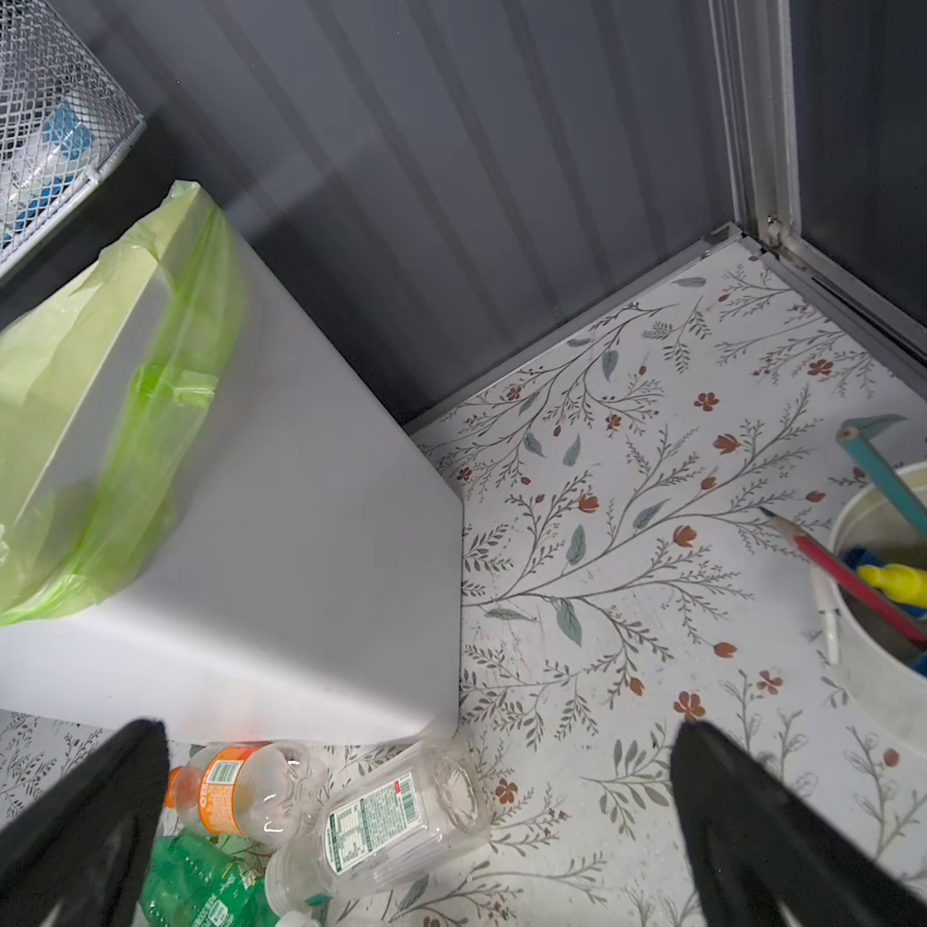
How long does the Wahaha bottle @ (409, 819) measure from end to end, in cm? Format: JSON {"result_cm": 16.3}
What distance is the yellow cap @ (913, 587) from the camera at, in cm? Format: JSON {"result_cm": 21.6}
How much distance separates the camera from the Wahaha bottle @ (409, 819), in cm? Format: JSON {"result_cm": 30.3}
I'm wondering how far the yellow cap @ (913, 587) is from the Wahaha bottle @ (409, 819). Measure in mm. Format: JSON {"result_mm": 273}
